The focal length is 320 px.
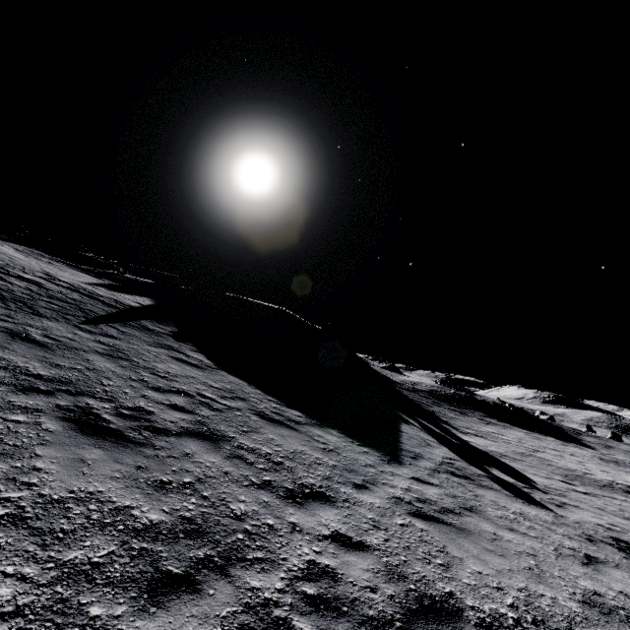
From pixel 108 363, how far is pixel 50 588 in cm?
602

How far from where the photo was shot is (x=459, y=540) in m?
5.25

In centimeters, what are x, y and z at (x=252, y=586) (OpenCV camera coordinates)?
(-59, 258, 300)

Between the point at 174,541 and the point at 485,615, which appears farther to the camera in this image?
the point at 485,615

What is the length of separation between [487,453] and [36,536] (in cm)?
1608

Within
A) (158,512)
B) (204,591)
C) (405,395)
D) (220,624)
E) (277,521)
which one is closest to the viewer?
(220,624)

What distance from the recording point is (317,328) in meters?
38.5

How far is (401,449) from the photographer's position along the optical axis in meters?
9.92

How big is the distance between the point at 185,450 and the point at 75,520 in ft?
6.67

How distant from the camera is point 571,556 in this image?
238 inches

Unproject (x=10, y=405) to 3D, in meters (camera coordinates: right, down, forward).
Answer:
(-4.28, 1.27, 4.43)

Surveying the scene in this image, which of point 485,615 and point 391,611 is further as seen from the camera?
point 485,615

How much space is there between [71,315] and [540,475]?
61.7ft

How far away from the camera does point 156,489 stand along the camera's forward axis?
3.84 m

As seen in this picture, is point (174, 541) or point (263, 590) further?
point (174, 541)

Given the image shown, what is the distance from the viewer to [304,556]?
11.9 feet

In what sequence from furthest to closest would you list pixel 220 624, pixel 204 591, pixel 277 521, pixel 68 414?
pixel 68 414, pixel 277 521, pixel 204 591, pixel 220 624

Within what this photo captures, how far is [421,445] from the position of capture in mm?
11523

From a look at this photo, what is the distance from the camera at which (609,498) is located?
1258 cm

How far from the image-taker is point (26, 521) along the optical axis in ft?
9.18

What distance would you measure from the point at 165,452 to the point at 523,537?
6900 mm

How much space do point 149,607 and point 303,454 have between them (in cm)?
435

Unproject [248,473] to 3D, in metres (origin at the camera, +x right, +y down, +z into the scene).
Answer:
(-1.06, 2.53, 5.02)
